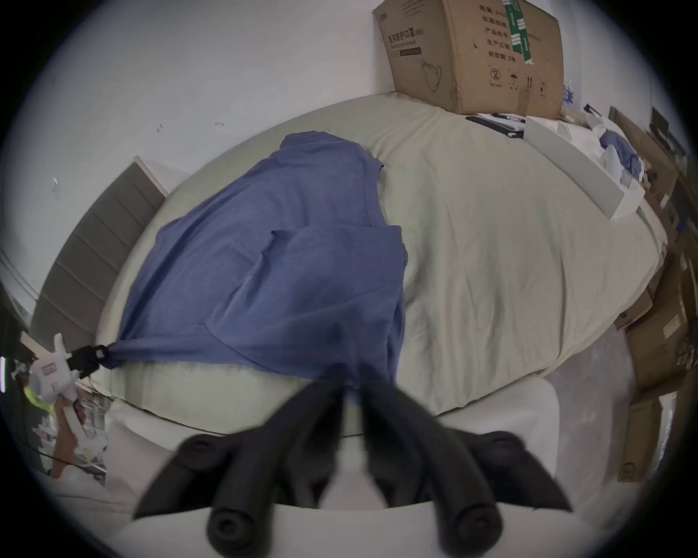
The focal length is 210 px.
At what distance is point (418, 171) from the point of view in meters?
0.28

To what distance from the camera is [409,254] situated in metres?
0.20

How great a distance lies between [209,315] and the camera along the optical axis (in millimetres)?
223

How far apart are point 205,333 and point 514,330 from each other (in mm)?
328

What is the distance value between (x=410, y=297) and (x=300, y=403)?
5.45 inches

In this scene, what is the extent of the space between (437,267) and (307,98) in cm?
109.2

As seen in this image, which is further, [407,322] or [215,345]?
[215,345]

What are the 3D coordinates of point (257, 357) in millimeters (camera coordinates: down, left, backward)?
(76, 88, -180)

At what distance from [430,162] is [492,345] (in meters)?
0.28

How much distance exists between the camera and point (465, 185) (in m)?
0.24

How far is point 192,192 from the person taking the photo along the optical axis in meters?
0.62

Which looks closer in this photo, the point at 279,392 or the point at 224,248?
the point at 279,392

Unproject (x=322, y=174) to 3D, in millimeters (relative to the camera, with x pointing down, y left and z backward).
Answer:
(-174, 44, -313)

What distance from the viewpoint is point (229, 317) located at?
208 millimetres

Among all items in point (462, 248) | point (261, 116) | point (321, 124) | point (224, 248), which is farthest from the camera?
point (261, 116)

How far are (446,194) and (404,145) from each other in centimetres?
17.4

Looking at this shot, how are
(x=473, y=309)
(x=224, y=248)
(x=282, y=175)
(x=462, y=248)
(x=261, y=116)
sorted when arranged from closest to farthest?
(x=473, y=309), (x=462, y=248), (x=224, y=248), (x=282, y=175), (x=261, y=116)

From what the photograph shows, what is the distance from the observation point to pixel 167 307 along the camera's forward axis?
250mm

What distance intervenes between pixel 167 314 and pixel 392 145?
1.634 ft

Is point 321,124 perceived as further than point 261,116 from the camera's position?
No

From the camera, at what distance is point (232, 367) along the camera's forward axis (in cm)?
19.3

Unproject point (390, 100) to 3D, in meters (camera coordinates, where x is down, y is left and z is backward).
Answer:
(-0.722, -0.170, -0.616)

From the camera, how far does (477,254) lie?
0.603 ft
